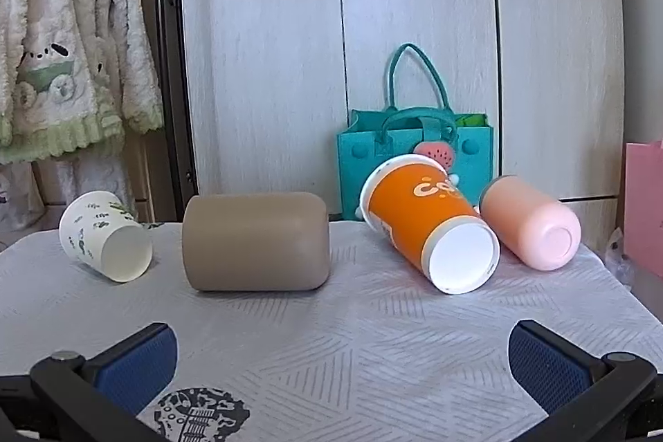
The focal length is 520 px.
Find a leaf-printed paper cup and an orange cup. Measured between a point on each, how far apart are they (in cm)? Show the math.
Leaf-printed paper cup: pixel (101, 235), depth ~ 39.3 cm
Orange cup: pixel (409, 198), depth ~ 41.2 cm
Gap across the image ~ 25.4 cm
Depth gap = 41.2 - 39.3 = 1.9 cm
Straight-line distance = sqrt(gap across the image**2 + depth gap**2) = sqrt(25.4**2 + 1.9**2) = 25.5 cm
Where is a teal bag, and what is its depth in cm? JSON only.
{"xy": [374, 135], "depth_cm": 92.6}
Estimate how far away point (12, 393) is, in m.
0.07
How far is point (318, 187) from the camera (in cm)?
114.9
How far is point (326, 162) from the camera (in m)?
1.13
